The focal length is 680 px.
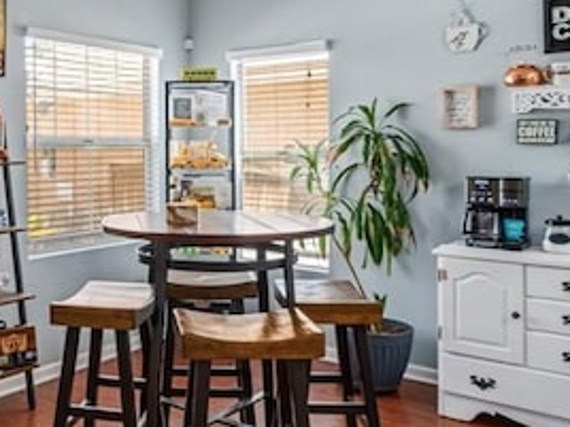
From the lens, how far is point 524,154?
12.5 ft

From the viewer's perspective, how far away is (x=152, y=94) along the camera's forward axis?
458 centimetres

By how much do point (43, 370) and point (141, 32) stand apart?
7.41 ft

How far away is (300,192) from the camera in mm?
4518

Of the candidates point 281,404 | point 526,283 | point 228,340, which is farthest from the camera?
point 526,283

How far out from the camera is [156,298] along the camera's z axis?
2.43 metres

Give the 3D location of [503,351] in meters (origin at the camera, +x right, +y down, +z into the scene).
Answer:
(0.97, 0.64, 3.46)

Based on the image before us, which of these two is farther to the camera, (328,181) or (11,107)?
(328,181)

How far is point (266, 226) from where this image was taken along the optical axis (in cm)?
251

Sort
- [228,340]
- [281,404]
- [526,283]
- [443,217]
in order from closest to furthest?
[228,340] < [281,404] < [526,283] < [443,217]

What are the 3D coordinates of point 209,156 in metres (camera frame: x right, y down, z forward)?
(-0.33, -0.25, 2.87)

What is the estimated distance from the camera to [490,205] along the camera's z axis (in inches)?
145

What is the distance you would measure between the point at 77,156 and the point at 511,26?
98.3 inches

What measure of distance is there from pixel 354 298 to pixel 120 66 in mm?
2482

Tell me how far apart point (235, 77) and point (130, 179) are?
102 cm

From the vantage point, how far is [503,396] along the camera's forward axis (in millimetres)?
3465

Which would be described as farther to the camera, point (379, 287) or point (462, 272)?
point (379, 287)

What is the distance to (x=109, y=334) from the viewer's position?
429cm

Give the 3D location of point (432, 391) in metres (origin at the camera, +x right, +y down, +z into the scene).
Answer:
(0.76, 0.97, 3.99)

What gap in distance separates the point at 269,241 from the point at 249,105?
2541 mm

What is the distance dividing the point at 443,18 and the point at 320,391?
2.19 meters

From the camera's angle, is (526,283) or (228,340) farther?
(526,283)

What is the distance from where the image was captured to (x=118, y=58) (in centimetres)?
428
